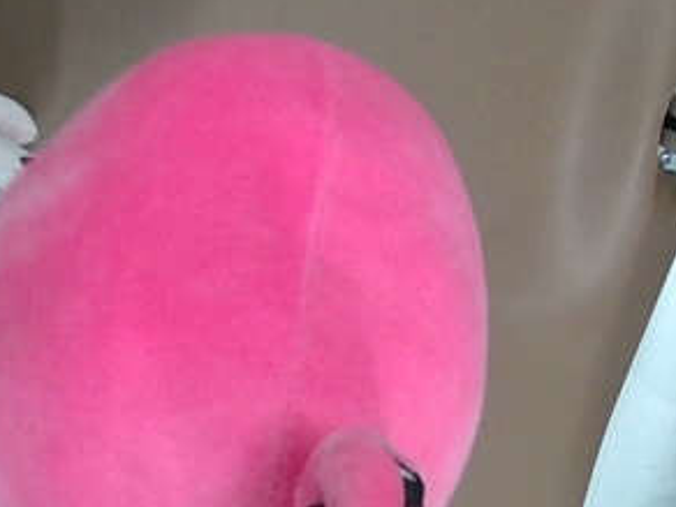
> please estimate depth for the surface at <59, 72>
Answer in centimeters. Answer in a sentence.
The surface at <59, 72> sits 52.9 centimetres from the camera.
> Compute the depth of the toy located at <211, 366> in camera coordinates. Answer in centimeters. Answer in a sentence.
In this image, the depth of the toy located at <211, 366> is roughly 18.1 centimetres.
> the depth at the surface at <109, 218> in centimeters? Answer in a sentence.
In this image, the depth of the surface at <109, 218> is roughly 19.7 centimetres.
